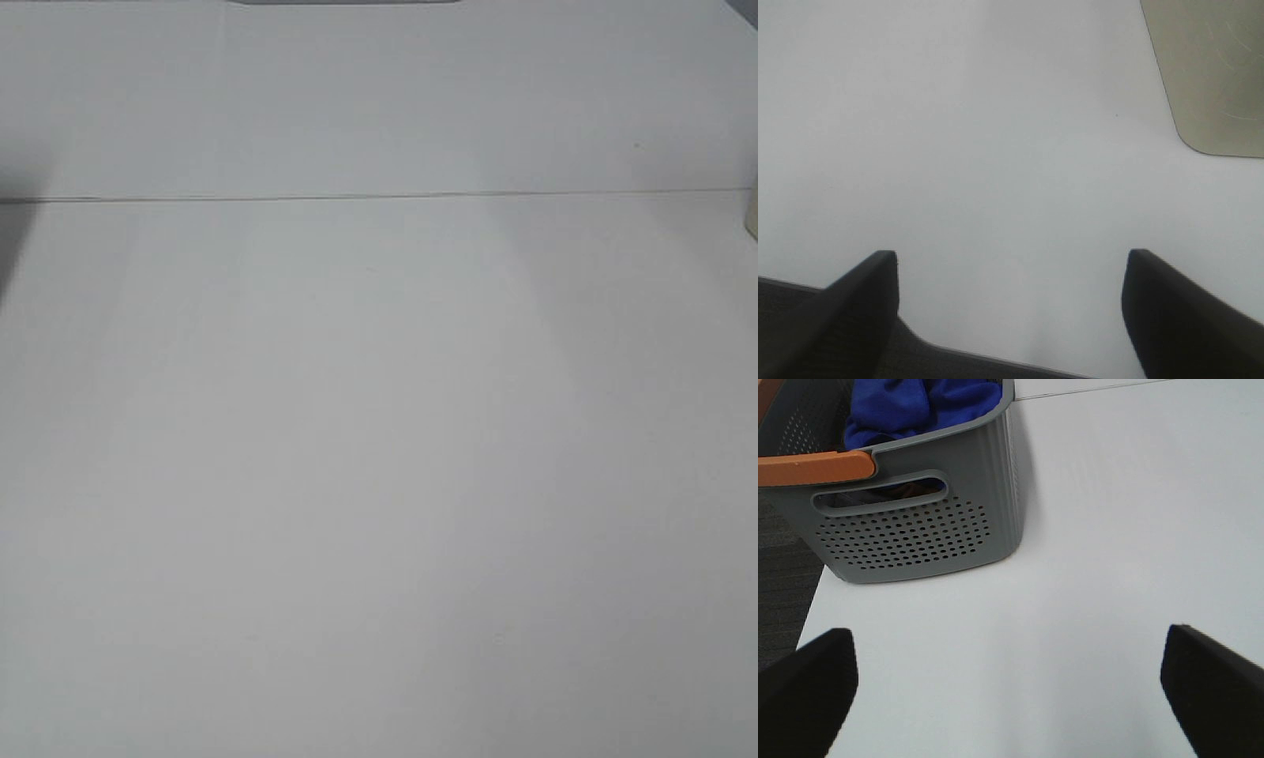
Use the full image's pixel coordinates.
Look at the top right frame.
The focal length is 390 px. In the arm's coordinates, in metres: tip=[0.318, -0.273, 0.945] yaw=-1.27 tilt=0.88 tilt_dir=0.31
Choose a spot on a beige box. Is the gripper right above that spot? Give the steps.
Beige box: pixel (1212, 71)
Going straight down, the gripper lands at: (1004, 352)
Offset right in the image ≈ 0.196 m
Offset up in the image ≈ 0.241 m
Image right, in the arm's axes = (cos(yaw), sin(yaw)) = (cos(-1.27), sin(-1.27)) = (0.296, -0.955)
Image up, in the arm's axes = (-sin(yaw), cos(yaw)) = (0.955, 0.296)
Move = offset right · image right + offset up · image up = 0.196 · (0.296, -0.955) + 0.241 · (0.955, 0.296) = (0.288, -0.116) m
Goal = tip + move = (0.318, -0.273) + (0.288, -0.116) = (0.606, -0.389) m
Length of the move = √(0.288² + (-0.116)²) = 0.310 m
Lined up (within 0.02 m)? 0.310 ≥ 0.02, so no
